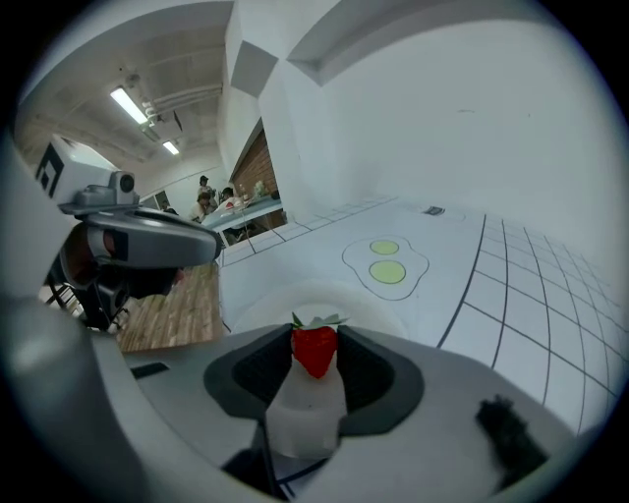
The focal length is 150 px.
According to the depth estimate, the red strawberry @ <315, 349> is 9.1 cm from the camera.
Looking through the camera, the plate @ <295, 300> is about 15.5 cm away.
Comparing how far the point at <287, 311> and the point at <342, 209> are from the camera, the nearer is the point at <287, 311>.
